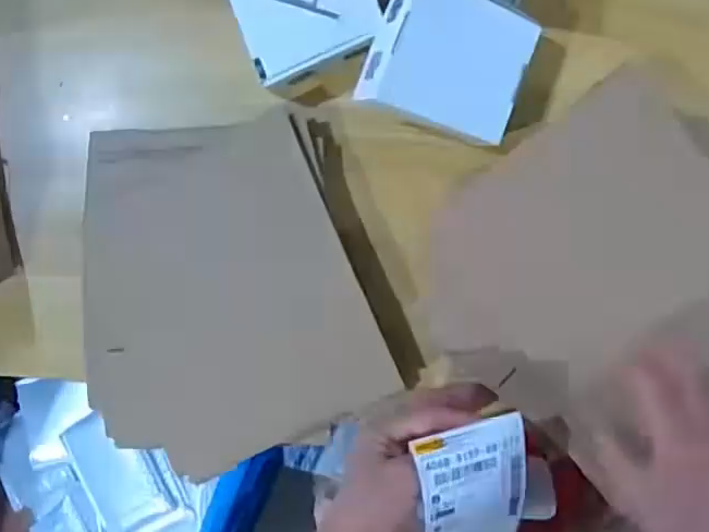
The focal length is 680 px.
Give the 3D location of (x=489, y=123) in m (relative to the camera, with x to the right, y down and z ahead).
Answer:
(0.089, -0.101, 0.457)

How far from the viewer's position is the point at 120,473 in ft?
3.741

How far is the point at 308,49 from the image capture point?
0.474 metres

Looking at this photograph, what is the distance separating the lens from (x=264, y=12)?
0.474m

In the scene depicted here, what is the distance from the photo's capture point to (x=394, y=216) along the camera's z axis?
0.503 metres

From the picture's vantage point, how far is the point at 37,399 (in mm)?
1204

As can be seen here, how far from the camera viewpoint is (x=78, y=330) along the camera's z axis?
0.556 m

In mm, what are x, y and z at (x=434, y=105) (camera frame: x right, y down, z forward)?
(50, -113, 462)

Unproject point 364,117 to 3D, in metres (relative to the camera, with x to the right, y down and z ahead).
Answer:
(0.003, -0.113, 0.508)

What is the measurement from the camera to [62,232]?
0.555 meters

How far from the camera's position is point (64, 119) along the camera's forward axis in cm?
55.9

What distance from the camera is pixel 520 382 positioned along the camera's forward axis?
18.54 inches
